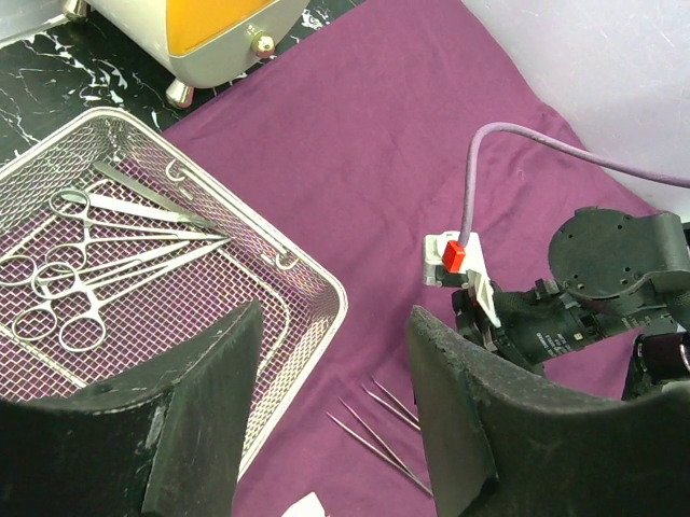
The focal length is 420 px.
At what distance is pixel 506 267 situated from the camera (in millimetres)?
521

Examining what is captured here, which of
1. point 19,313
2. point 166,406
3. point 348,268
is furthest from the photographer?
point 348,268

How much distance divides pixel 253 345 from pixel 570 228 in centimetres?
22.1

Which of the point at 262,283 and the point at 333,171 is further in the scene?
the point at 333,171

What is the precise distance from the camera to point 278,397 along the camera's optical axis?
1.051 feet

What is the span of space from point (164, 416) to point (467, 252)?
277 millimetres

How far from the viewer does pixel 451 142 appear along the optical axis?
553 millimetres

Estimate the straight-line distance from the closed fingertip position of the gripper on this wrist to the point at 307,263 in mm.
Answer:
196

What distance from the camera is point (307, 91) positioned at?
0.489 m

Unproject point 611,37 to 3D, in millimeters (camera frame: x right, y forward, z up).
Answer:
(391, 594, 319)

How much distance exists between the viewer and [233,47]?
1.245ft

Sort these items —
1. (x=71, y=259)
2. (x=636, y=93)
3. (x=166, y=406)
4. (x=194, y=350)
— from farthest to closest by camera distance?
(x=636, y=93)
(x=71, y=259)
(x=194, y=350)
(x=166, y=406)

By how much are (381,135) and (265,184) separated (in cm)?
16.7

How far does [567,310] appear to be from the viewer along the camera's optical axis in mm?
314

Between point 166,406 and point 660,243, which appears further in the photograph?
point 660,243

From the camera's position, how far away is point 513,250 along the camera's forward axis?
1.760 ft

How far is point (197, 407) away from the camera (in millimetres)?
85

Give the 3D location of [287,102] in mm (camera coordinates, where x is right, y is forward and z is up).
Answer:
(-56, 471, 177)

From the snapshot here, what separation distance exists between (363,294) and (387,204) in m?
0.114

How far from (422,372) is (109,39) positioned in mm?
460

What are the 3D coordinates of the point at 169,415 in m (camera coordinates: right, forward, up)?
(-0.028, 0.071, -0.026)

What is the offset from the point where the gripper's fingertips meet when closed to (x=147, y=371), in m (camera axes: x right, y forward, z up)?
(-0.037, -0.063, -0.004)

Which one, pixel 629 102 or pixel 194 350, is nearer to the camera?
pixel 194 350

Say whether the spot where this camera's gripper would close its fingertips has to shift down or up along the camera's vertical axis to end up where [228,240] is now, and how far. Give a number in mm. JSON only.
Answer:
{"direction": "up", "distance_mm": 37}

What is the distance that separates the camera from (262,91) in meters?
0.463

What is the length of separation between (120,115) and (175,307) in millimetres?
158

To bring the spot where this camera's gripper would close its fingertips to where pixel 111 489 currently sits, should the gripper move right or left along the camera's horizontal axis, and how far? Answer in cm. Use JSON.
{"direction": "left", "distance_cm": 3.0}
